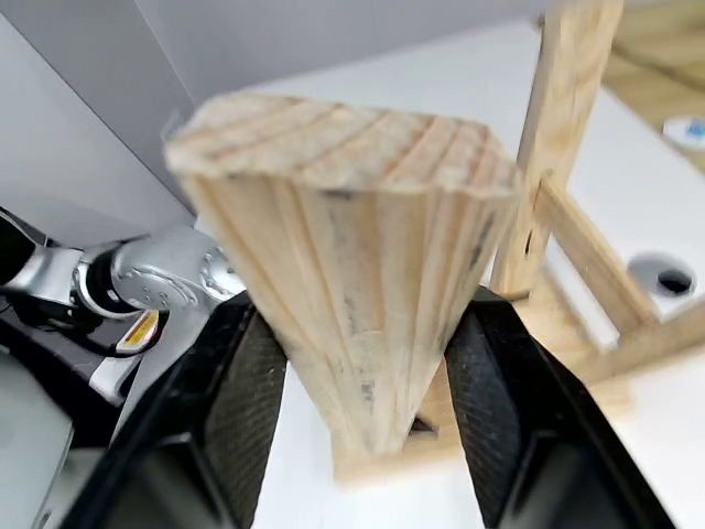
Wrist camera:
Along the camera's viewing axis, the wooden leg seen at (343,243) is 5.7 centimetres out.
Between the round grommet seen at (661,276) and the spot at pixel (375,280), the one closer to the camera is the spot at pixel (375,280).
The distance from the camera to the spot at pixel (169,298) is 25.9 centimetres.
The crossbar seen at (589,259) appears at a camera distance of 21.3 centimetres.
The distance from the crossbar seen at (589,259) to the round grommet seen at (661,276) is 21.3 centimetres.
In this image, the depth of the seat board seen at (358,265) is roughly 5.8 centimetres.
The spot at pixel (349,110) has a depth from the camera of 6.4 centimetres.
